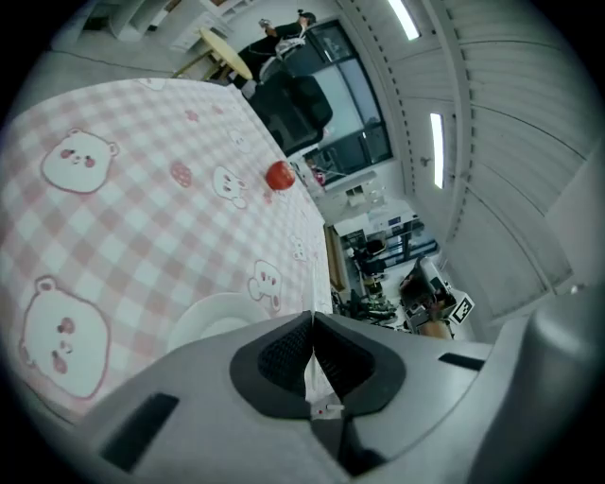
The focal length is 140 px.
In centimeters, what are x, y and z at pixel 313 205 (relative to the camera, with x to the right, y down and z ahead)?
(2.8, -18.5, 68.3)

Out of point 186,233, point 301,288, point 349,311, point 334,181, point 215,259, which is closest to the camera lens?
point 186,233

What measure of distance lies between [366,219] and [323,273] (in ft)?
13.177

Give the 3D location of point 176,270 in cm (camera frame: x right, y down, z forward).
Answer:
(-14.2, 3.0, 12.1)

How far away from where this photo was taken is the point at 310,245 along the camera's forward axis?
0.502 metres

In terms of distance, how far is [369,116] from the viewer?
2629mm

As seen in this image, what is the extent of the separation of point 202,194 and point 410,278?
0.446 meters

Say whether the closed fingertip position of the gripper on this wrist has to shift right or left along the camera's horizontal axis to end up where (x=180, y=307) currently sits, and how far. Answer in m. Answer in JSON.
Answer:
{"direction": "left", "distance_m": 0.140}

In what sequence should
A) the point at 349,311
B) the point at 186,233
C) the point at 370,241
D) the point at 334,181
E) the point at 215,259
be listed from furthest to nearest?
1. the point at 370,241
2. the point at 334,181
3. the point at 349,311
4. the point at 215,259
5. the point at 186,233

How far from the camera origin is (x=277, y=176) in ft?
1.146

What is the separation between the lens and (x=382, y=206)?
12.551ft

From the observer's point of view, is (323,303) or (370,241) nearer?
(323,303)

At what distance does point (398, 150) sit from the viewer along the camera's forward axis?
2.967 meters

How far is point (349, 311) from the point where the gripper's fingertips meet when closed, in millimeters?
2912

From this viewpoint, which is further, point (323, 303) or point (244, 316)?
point (323, 303)

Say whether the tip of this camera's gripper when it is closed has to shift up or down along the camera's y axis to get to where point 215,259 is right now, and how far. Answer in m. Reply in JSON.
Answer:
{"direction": "up", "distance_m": 0.032}

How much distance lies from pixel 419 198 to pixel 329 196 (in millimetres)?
2758

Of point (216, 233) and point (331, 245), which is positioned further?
point (331, 245)

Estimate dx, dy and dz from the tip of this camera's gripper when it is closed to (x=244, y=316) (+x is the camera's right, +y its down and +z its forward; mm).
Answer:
(-94, 46, 63)

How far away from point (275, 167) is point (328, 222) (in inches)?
151.33

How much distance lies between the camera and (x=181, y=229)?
0.139 metres

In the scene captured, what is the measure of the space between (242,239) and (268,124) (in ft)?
2.885

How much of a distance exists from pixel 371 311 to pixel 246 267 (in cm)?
282.5

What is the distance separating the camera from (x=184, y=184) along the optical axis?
154 millimetres

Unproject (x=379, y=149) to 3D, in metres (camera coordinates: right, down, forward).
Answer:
(1.947, -2.547, 3.240)

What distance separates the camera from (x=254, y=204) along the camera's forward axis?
11.47 inches

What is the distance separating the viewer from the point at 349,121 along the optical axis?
2.752 metres
